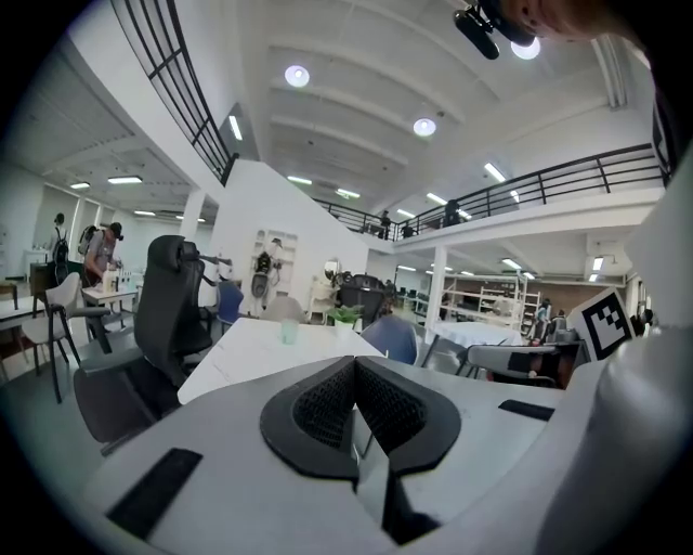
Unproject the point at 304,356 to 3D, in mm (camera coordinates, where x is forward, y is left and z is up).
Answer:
(590, 176, -308)

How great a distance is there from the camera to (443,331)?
1.464 metres

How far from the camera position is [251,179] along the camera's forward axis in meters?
3.273

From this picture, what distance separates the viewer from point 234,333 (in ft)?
2.055

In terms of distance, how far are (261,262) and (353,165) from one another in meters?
5.693

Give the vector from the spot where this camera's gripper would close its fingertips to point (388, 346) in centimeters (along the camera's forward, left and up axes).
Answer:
(98.6, -26.2, -43.8)

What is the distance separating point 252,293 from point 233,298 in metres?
1.484

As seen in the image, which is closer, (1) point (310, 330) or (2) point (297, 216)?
(1) point (310, 330)

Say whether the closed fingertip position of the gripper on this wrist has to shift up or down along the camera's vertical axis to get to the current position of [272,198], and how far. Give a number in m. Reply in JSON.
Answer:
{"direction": "up", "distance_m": 1.890}

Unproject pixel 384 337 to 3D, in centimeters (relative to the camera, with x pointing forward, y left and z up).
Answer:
(113.0, -25.2, -43.8)

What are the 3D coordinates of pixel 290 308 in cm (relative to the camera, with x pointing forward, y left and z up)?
(153.3, 57.9, -30.6)

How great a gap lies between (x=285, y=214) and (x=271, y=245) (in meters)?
0.837

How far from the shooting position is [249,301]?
299.9 cm

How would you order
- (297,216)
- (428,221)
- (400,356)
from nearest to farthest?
(400,356) < (297,216) < (428,221)

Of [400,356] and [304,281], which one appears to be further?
[304,281]

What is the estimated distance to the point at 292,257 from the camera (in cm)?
355.1

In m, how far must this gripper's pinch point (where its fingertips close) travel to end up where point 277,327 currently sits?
0.847

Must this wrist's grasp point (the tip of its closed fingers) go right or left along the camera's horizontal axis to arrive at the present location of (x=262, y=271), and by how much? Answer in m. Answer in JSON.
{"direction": "left", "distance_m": 1.805}

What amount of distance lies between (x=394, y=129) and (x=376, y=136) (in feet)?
2.211

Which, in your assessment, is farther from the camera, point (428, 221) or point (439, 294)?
point (428, 221)

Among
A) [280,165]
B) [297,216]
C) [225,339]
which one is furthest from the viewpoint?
[280,165]

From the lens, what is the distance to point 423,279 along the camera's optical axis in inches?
322.37

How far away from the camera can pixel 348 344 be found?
795 millimetres

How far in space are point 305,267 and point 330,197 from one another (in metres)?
5.591

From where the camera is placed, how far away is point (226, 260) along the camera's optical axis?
9.385ft

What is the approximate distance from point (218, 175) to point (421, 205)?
26.484ft

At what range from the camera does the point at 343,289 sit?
5.852 ft
